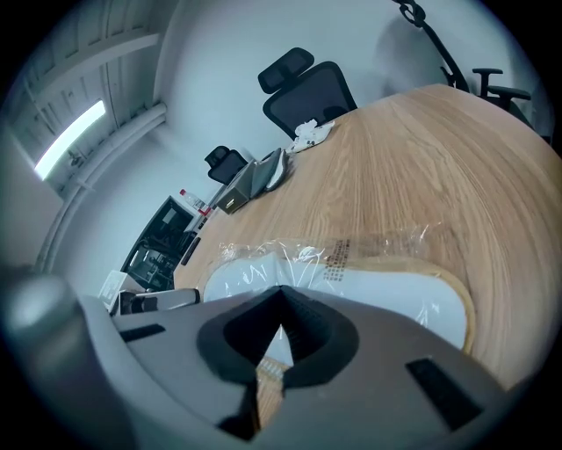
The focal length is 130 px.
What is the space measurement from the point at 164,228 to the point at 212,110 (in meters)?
2.233

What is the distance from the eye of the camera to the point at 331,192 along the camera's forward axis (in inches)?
7.37

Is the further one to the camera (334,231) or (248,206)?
(248,206)

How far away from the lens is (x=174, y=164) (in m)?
2.060

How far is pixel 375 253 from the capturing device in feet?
0.326

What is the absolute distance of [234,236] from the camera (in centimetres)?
32.0

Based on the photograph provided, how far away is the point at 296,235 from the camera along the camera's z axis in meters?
0.182

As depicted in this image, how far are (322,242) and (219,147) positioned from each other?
181.0cm

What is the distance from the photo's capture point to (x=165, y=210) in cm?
208.9

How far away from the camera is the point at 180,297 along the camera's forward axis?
13.8 centimetres

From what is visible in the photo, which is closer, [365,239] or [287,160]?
[365,239]

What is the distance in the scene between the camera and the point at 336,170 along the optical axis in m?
0.213

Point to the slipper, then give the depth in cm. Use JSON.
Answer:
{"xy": [396, 293], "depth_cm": 8.1}

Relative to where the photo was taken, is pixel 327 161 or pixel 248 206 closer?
pixel 327 161

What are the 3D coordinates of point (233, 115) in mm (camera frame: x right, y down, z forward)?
(-563, -1290, 1281)

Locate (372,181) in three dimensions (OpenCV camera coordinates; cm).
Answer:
(11.8, -5.4, 14.6)

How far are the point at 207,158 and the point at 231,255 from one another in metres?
1.586

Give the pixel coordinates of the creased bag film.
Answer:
[386,242]

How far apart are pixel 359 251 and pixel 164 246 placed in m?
2.860
